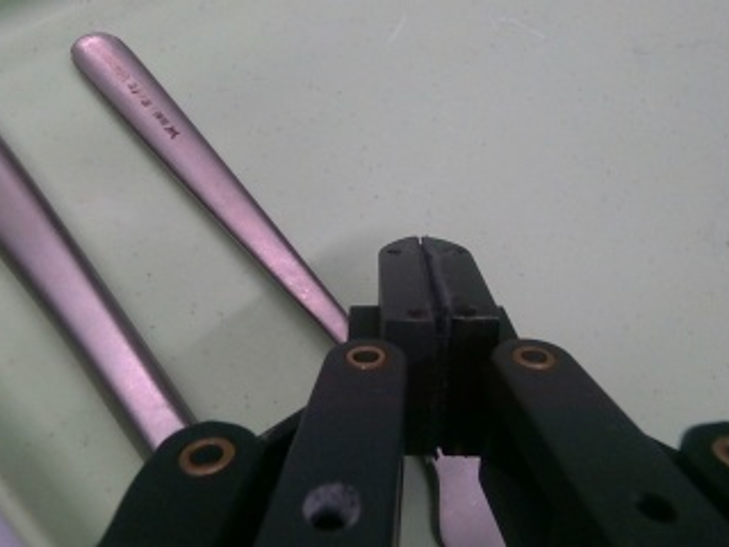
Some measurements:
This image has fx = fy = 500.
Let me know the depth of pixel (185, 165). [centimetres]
12 cm
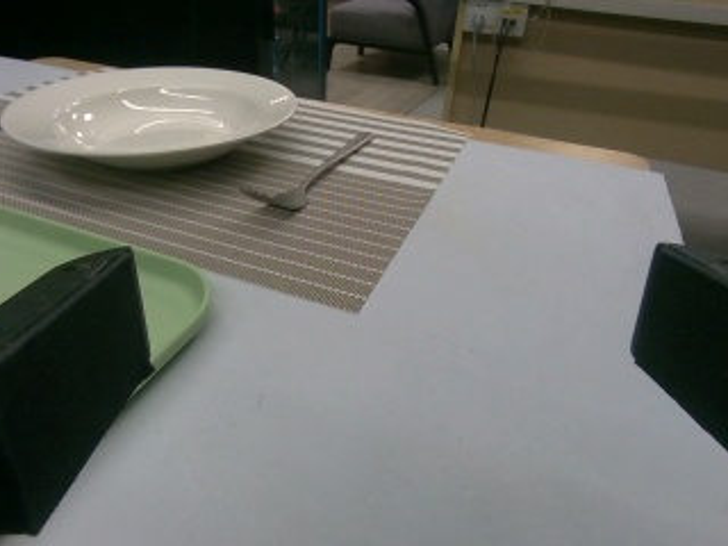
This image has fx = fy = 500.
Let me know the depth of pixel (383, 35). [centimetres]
303 cm
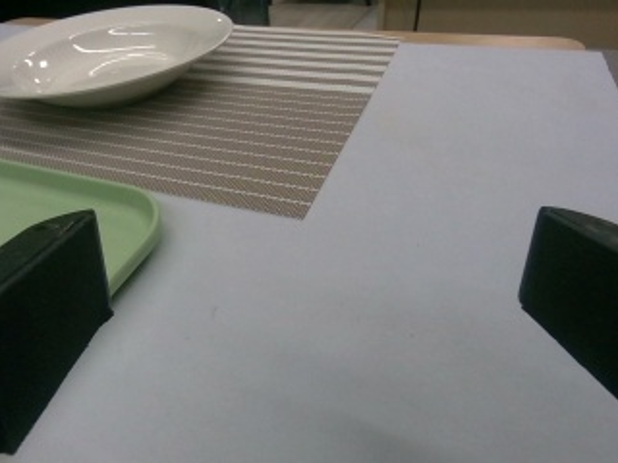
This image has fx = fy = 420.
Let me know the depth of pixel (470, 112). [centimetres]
29 cm
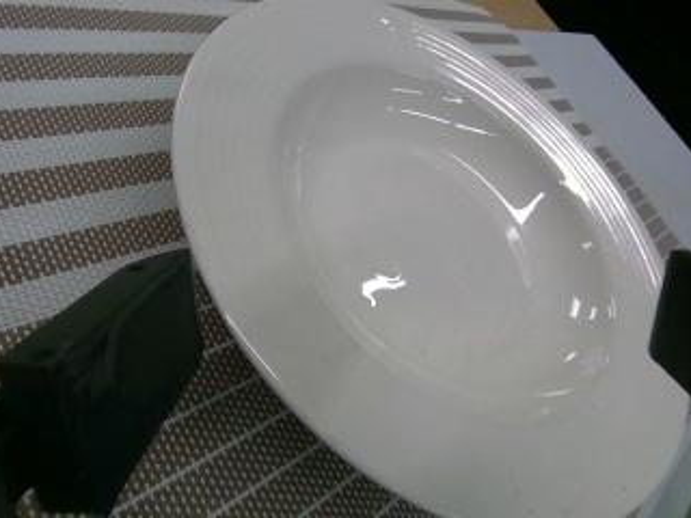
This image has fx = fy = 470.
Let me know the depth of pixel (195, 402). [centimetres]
13 cm
